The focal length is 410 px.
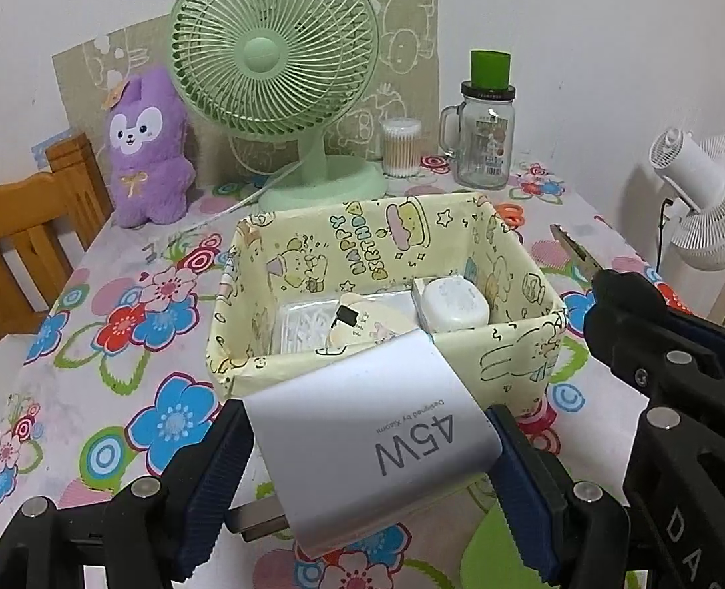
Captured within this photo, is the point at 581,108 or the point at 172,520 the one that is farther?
the point at 581,108

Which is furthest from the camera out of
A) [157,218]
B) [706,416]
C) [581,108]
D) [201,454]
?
[581,108]

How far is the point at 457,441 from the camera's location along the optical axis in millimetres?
94

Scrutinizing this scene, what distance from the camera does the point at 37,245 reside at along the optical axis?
571mm

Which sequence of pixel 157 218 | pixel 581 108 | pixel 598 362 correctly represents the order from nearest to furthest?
pixel 598 362 < pixel 157 218 < pixel 581 108

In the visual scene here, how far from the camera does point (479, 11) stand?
1.641 feet

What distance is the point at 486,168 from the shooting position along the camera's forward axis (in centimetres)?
50.8

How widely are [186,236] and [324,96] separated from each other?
0.254 metres

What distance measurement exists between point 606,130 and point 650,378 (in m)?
0.772

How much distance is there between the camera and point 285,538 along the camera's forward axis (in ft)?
0.693

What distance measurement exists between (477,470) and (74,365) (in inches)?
15.38

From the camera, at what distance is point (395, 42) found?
524 mm

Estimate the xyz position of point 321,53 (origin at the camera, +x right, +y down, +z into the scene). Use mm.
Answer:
(-37, -221, 329)

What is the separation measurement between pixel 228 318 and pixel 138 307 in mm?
228

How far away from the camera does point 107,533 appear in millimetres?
56

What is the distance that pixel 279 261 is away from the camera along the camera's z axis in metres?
0.328

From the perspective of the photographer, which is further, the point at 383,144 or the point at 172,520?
the point at 383,144

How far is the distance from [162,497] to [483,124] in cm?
52.1

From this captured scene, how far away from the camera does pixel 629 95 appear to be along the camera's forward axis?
1.982ft

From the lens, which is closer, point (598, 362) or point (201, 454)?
point (201, 454)

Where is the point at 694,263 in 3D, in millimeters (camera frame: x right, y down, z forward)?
(640, -62, 596)

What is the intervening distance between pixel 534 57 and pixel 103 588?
0.831 meters

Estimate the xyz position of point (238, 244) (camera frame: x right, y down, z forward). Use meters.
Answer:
(-0.088, -0.036, 0.280)
